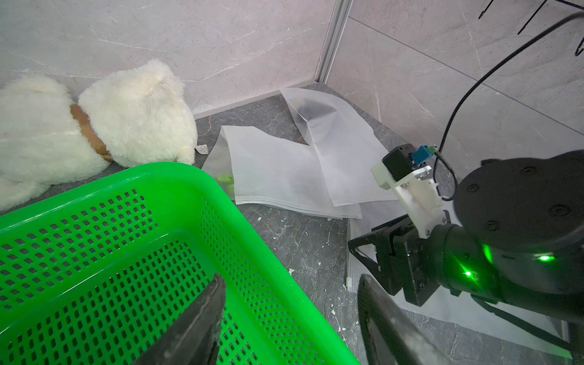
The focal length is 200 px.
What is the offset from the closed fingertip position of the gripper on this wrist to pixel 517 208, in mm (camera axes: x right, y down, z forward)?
(130, -32, 22)

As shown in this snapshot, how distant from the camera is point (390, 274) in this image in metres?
0.22

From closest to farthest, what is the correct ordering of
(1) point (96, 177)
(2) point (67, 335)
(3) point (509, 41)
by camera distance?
(2) point (67, 335), (1) point (96, 177), (3) point (509, 41)

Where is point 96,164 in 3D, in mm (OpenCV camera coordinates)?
(-280, -13, 294)

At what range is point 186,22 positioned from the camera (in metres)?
0.36

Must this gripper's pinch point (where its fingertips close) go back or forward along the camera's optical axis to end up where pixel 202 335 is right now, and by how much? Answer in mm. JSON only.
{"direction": "back", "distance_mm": 21}

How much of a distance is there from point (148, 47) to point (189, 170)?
246 millimetres

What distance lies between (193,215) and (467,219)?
0.28 metres

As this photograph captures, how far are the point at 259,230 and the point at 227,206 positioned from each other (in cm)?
11.3

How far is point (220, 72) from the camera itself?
1.515 feet

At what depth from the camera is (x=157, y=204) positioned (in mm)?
256

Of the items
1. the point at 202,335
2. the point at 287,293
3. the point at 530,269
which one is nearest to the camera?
the point at 202,335

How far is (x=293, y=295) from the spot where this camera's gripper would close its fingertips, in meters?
0.10

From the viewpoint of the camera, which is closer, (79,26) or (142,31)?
(79,26)

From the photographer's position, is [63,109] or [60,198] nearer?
[60,198]

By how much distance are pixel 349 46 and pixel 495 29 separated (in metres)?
0.35

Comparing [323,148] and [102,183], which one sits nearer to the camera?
[102,183]

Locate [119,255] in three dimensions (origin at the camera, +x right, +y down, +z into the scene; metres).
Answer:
(-0.209, 0.093, 0.248)

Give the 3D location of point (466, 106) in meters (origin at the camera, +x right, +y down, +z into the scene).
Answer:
(0.450, -0.164, 0.526)

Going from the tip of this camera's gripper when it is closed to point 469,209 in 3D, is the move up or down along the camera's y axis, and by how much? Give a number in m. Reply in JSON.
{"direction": "up", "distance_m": 0.028}

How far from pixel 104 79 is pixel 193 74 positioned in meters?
0.16

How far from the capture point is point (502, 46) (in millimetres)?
444

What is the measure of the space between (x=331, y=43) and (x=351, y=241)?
0.62 meters

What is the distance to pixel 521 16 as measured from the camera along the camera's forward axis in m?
0.41

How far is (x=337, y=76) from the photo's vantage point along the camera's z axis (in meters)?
0.73

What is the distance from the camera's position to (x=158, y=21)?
1.088ft

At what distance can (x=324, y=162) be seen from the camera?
42.1cm
